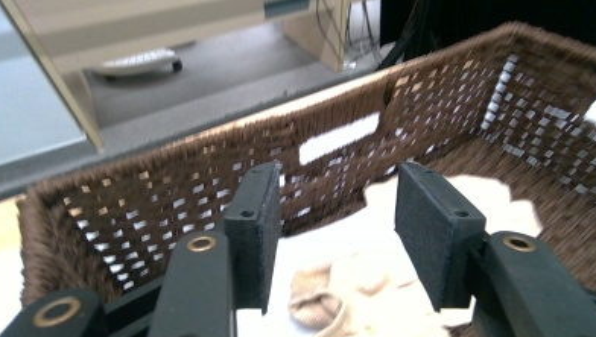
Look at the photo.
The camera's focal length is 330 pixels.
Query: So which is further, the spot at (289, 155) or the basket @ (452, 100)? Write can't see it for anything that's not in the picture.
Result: It's the basket @ (452, 100).
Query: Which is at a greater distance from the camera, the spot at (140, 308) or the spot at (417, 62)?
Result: The spot at (417, 62) is farther.
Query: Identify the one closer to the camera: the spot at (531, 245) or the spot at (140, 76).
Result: The spot at (531, 245) is closer.
